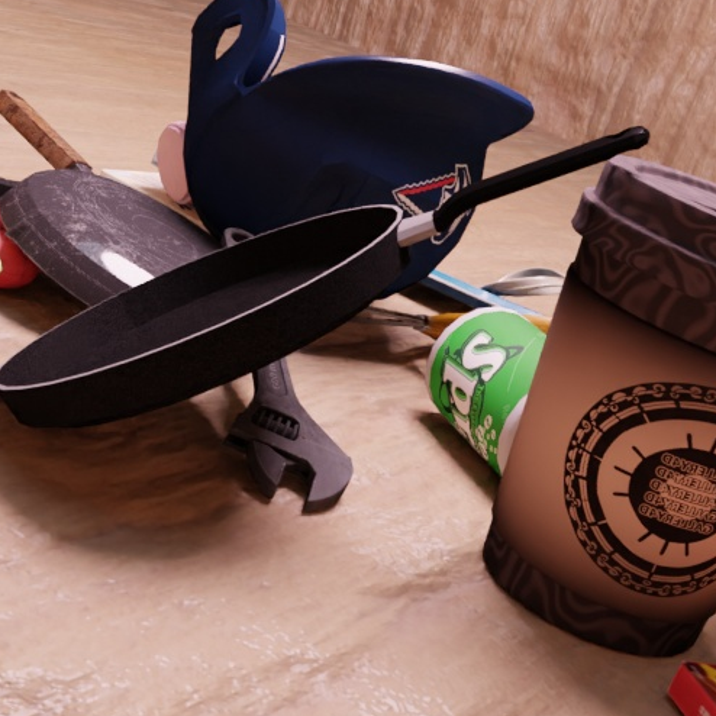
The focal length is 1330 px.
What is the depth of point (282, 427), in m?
0.794
